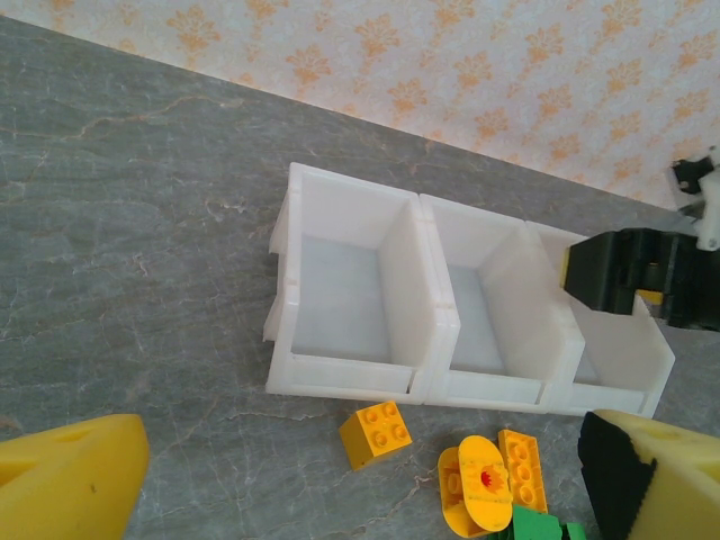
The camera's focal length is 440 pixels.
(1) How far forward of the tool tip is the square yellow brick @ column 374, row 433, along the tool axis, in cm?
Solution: 14.9 centimeters
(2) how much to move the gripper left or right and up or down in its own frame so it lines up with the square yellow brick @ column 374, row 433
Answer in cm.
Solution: 1.0 centimeters to the right, 15.4 centimeters down
